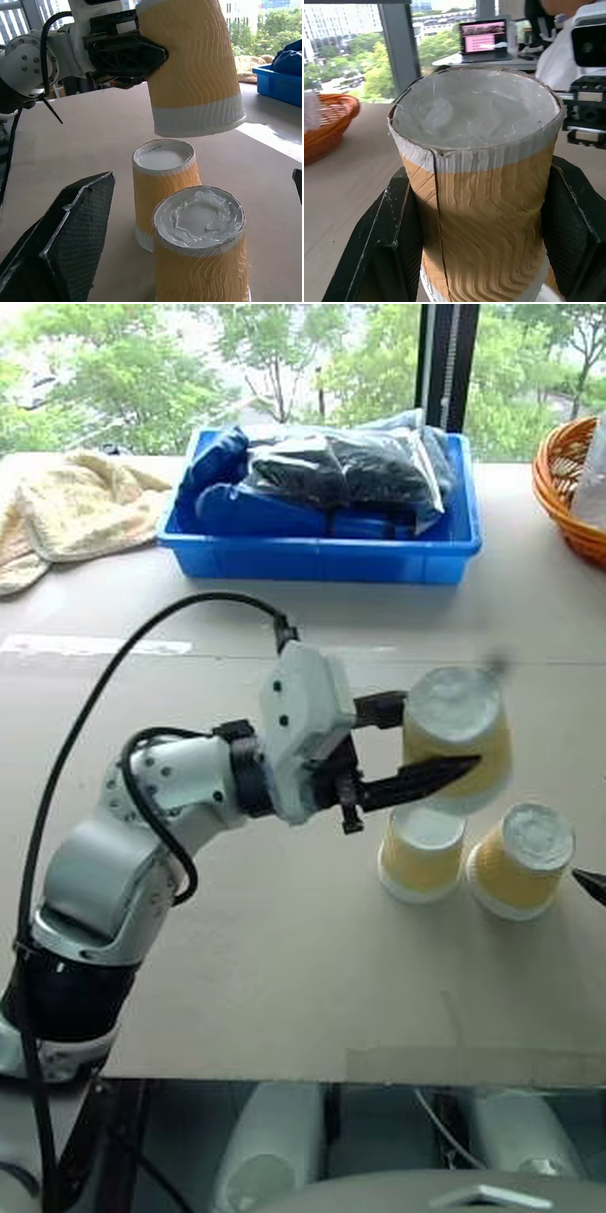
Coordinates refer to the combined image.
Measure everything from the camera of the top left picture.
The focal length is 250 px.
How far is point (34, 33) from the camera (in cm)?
26.1
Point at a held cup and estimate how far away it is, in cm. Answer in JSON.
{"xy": [194, 70], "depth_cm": 18.6}
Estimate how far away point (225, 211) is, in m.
0.145
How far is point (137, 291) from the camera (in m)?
0.187
